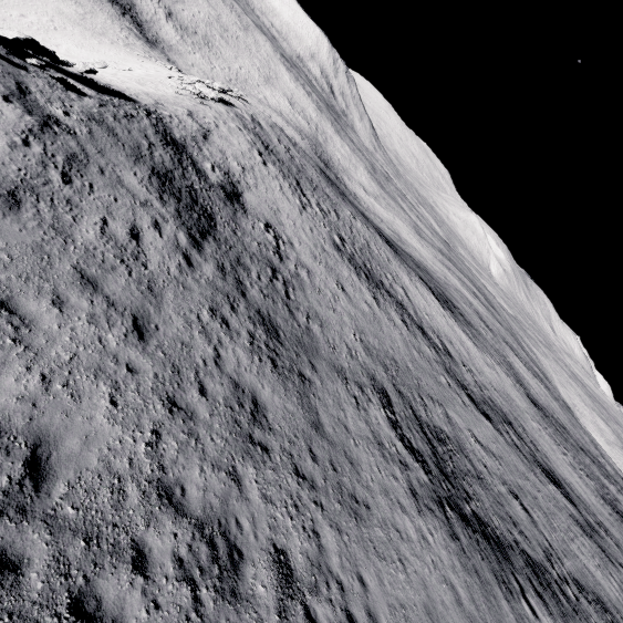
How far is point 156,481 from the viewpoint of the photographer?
7.19m

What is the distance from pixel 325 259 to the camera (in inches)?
950

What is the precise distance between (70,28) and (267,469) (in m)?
67.4

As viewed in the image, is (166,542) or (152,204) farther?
(152,204)

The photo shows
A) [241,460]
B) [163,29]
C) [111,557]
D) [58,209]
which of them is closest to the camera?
[111,557]

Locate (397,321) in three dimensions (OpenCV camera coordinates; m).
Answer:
(6.57, 0.73, 27.35)

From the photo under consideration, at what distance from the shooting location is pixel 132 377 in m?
8.27

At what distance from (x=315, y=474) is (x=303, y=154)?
40.3 meters

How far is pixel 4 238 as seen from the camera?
8.13m

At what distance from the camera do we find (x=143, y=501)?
6.79 m

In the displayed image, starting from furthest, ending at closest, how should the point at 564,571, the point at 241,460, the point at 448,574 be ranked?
the point at 564,571, the point at 448,574, the point at 241,460

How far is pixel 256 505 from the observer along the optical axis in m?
8.54

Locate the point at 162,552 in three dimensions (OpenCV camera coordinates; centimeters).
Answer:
(-276, 445, 648)

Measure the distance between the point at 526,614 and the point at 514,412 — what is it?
26.0 metres

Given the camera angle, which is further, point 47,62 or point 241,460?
point 47,62

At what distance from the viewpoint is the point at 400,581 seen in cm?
1017

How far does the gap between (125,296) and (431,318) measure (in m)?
31.8

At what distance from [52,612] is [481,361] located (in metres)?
43.3

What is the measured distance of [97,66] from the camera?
130 ft

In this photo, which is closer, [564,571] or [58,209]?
[58,209]

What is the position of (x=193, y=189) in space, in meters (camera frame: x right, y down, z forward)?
(-5.61, -5.78, 16.47)

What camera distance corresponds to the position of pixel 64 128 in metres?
12.4

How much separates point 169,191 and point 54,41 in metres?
49.8
